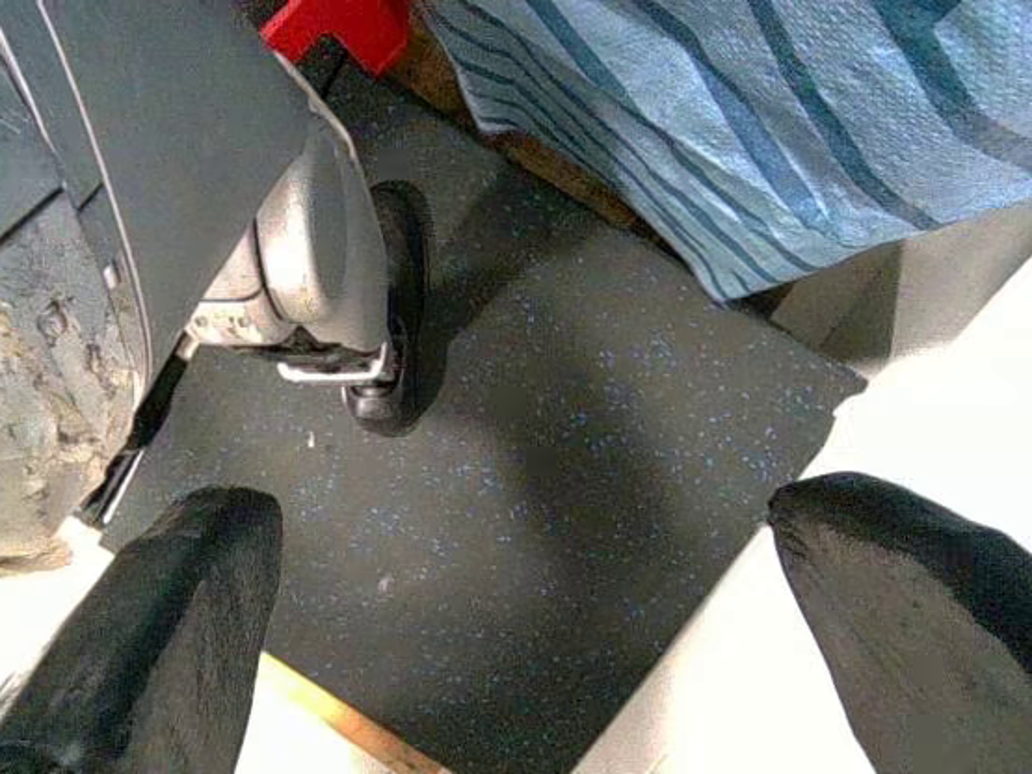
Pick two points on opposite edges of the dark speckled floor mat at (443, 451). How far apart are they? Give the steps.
True size ≈ 47.4 cm
Opposite edges: (303, 676), (592, 216)
Apparent size = sqrt((592 - 303)^2 + (676 - 216)^2) = 543 px
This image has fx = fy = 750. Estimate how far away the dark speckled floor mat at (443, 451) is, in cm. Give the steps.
Depth = focal length * true size / apparent size = 750 * 47.4 / 543 = 65.5 cm
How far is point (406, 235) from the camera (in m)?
0.591
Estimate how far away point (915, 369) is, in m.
0.543
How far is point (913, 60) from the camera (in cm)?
22.2
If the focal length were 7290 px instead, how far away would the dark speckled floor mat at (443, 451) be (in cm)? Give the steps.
Depth = focal length * true size / apparent size = 7290 * 47.4 / 543 = 636.4 cm
